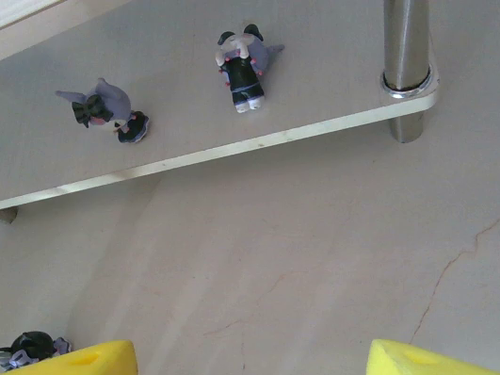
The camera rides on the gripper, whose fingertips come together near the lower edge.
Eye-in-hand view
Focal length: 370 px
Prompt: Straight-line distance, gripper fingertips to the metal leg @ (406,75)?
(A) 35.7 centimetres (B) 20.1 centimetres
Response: B

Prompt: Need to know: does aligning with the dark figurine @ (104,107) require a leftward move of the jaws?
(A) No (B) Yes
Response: B

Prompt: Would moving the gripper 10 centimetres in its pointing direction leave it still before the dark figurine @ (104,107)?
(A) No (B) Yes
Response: B

